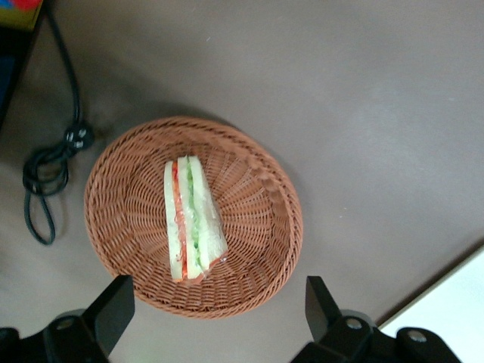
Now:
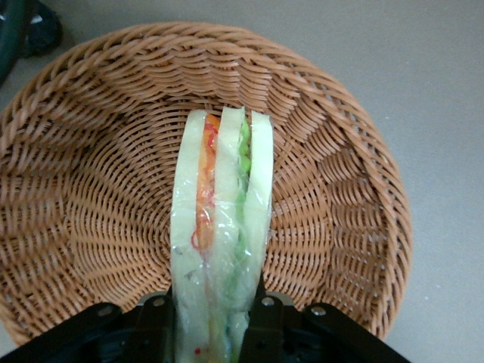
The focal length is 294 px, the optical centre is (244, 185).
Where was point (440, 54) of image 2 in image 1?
[296, 79]
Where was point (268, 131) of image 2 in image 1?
[197, 164]
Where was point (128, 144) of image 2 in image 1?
[146, 179]
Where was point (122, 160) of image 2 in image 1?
[146, 188]
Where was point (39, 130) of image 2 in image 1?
[103, 187]
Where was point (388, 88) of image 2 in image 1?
[273, 107]
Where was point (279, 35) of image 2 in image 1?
[204, 97]
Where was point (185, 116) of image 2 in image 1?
[170, 156]
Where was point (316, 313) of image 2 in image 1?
on the gripper
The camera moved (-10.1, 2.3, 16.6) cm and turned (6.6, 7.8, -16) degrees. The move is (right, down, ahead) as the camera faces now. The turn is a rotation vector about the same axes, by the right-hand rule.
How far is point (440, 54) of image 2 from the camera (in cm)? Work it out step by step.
Match in image 1: (296, 79)
Lens distortion: small
Corrected for the turn = (296, 79) rotated by (-6.6, -7.8, 16) degrees = (276, 129)
Parallax in x = 276 − 440 = -164 px
Pixels from centre = 276 − 244 = 32 px
Depth = (focal length × move right − pixels from centre × move ahead) ÷ parallax = (294 × (-10.1) − 32 × 16.6) ÷ (-164) = (-2969.4 − 531.2) ÷ (-164) = -3500.6 ÷ (-164) = 21.3 cm
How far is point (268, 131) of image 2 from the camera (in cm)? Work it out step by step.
Match in image 1: (197, 164)
Lens distortion: small
Corrected for the turn = (197, 164) rotated by (-6.6, -7.8, 16) degrees = (159, 179)
Parallax in x = 159 − 268 = -109 px
Pixels from centre = 159 − 244 = -85 px
Depth = (focal length × move right − pixels from centre × move ahead) ÷ parallax = (294 × (-10.1) − (-85) × 16.6) ÷ (-109) = (-2969.4 − (-1411)) ÷ (-109) = -1558.4 ÷ (-109) = 14.3 cm
